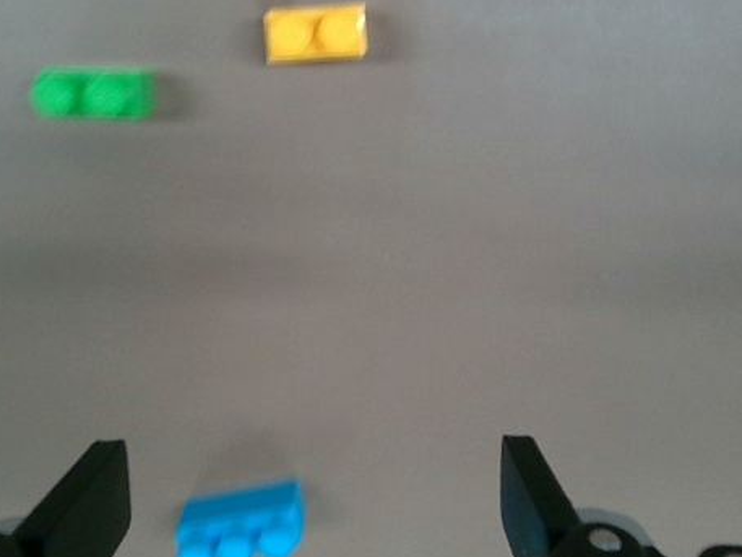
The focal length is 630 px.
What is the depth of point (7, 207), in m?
0.459
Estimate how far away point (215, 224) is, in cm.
46.7
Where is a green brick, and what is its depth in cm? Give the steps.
Location: (69, 91)
Endpoints: (31, 94), (153, 94)
Apparent size = 153 - 31 = 122 px
Physical size ≈ 7.6 cm
Distance from the camera = focal length · physical size / apparent size = 630 · 7.6 / 122 = 39.2 cm
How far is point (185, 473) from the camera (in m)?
0.514
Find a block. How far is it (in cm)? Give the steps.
Location: (228, 528)
Endpoints: (176, 543), (302, 519)
Apparent size = √((302 - 176)² + (543 - 519)²) = 128 px
Physical size ≈ 9.7 cm
Distance from the camera = focal length · physical size / apparent size = 630 · 9.7 / 128 = 47.7 cm
